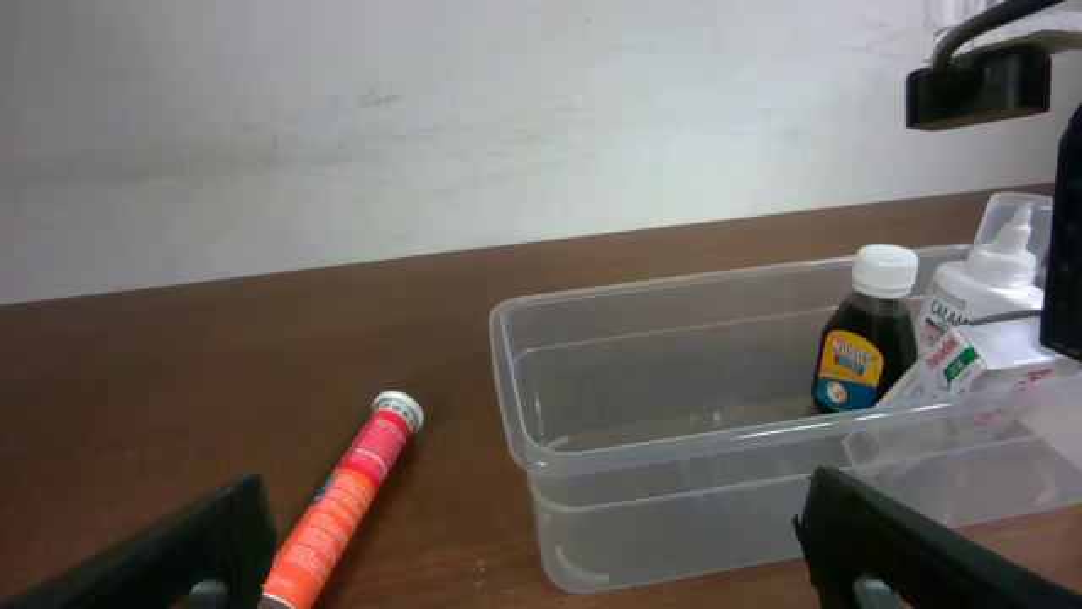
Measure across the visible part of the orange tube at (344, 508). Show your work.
Physical size ≈ 2.5 cm
Opposite edges: (319, 493), (360, 517)
Apparent size = √((360 − 319)² + (517 − 493)²) = 48 px
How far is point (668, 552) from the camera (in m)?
0.252
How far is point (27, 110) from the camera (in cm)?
50.5
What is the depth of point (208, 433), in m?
0.379
